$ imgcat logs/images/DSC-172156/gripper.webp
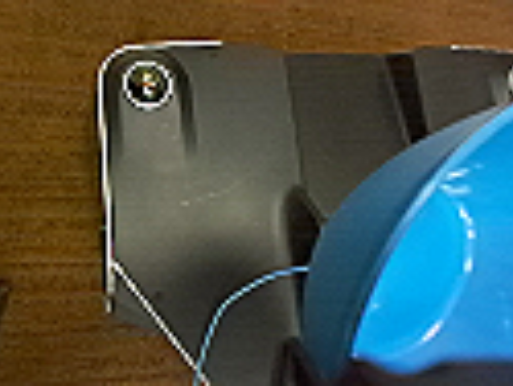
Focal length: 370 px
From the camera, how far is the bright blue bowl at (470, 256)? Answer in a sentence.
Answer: I'd say 18.6 cm.
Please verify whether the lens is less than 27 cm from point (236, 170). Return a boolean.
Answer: False
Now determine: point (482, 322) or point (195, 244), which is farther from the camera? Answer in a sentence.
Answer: My answer is point (195, 244).
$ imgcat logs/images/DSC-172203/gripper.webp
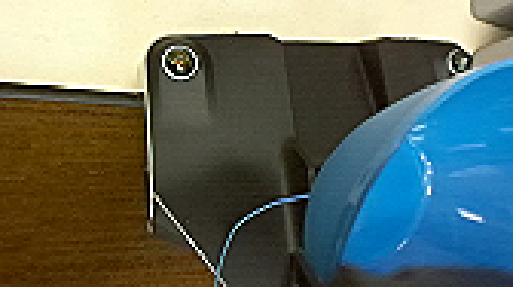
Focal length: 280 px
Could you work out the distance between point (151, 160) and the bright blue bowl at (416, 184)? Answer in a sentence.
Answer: My estimate is 34.0 cm.
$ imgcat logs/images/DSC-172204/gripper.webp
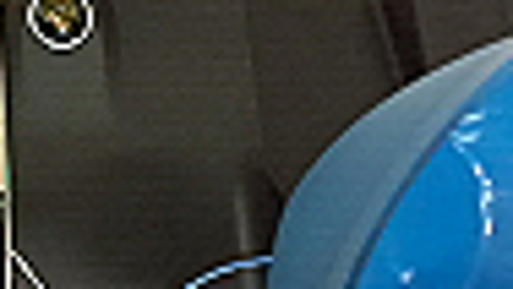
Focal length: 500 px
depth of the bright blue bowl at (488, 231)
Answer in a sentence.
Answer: It's roughly 20.0 cm from the lens.
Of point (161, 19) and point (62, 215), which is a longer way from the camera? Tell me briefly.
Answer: Farther: point (161, 19)
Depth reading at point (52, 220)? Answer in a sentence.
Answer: I'd estimate 38.4 cm.
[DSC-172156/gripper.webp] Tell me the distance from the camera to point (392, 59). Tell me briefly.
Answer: About 57.2 cm from the camera.
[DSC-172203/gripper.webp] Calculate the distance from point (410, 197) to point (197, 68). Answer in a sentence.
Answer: The distance is about 35.5 cm.
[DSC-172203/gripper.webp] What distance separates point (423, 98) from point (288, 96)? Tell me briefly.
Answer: About 35.1 cm.
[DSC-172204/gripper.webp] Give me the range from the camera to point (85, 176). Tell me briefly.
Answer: About 40.0 cm.
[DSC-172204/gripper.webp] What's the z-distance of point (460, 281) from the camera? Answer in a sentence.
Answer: It's roughly 20.1 cm from the lens.
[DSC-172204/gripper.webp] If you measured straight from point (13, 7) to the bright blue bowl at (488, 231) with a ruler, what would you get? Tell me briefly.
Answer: Best guess: 38.8 cm.
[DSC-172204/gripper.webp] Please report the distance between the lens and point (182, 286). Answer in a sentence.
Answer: That's 40.3 cm.
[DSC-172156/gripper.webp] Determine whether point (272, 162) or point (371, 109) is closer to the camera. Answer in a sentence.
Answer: It looks like point (272, 162) is nearer.
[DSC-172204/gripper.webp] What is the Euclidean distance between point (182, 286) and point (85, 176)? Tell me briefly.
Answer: 12.2 cm
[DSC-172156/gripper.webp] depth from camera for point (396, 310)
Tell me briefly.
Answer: 18.1 cm from the camera.
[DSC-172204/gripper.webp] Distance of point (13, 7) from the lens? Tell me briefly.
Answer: Depth: 40.3 cm.
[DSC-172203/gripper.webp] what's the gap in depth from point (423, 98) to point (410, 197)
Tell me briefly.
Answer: 6.0 cm behind.
